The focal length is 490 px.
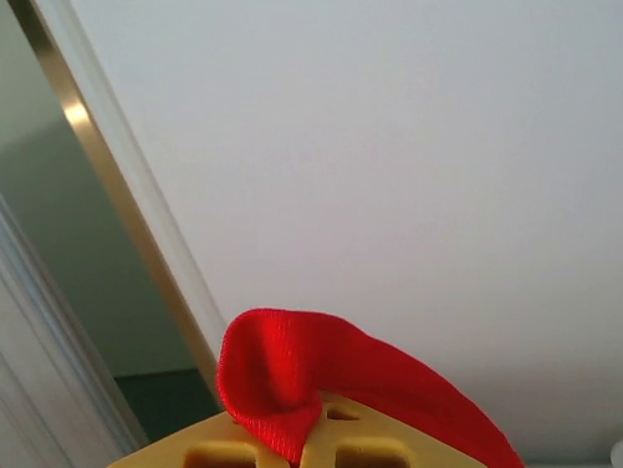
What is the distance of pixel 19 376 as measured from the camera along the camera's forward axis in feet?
2.829

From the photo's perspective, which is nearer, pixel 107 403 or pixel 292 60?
pixel 292 60

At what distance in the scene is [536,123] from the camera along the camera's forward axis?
2.000ft

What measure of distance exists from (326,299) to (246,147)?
282mm

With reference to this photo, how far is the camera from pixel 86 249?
2.854 m

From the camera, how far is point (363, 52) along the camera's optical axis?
64.4 centimetres

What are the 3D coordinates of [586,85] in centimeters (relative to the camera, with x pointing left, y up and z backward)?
(-31.9, 17.2, -57.7)

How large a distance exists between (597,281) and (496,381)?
0.221 m

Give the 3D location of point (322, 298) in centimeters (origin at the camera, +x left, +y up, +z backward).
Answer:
(-1.8, -10.8, -82.6)

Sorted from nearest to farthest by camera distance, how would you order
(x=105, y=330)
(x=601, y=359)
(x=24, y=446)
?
(x=601, y=359)
(x=24, y=446)
(x=105, y=330)

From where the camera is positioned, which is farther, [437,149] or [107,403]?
[107,403]

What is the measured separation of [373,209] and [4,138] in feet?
9.041

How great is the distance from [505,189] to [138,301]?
262.2 cm

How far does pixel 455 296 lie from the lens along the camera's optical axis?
0.738 metres

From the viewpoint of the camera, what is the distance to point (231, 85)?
2.377 feet

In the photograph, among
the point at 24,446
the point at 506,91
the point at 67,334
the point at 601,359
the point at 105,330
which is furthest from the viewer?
the point at 105,330

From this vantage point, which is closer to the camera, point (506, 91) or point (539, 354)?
point (506, 91)

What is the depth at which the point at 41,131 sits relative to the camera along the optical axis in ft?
8.471

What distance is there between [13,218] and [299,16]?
65.3 cm

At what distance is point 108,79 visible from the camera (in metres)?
0.799

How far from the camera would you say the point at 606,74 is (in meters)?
0.566

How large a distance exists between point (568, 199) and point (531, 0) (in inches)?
9.61

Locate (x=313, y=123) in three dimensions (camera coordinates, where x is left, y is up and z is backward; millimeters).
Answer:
(-3, 158, -706)
